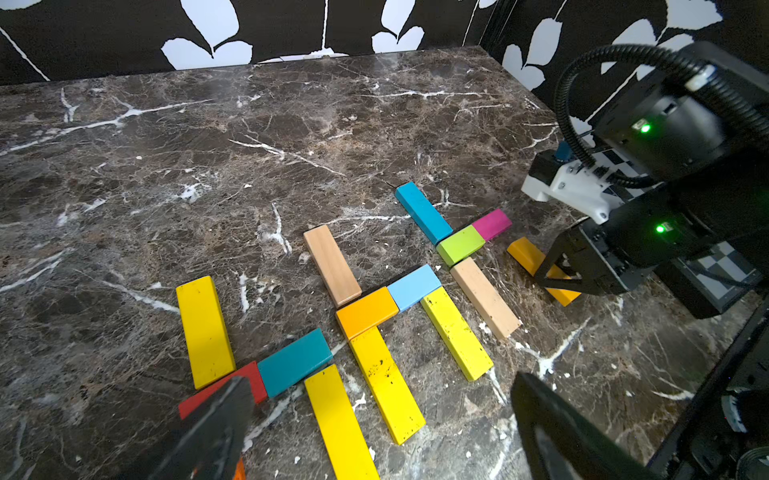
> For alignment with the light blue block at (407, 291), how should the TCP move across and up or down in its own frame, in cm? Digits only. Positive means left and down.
-3.3, 10.0
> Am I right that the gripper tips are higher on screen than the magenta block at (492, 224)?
No.
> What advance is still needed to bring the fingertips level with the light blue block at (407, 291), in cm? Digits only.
17.7
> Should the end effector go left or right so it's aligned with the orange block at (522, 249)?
right
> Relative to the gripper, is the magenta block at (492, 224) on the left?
No.
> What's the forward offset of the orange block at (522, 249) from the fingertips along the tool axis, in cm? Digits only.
24.4
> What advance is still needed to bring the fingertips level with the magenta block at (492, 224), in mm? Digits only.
276
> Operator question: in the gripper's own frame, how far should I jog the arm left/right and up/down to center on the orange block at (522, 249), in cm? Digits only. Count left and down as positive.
-19.0, 8.9
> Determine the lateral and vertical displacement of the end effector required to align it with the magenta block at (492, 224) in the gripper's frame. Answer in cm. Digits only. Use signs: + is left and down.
-16.0, 7.1
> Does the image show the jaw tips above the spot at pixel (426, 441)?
Yes.
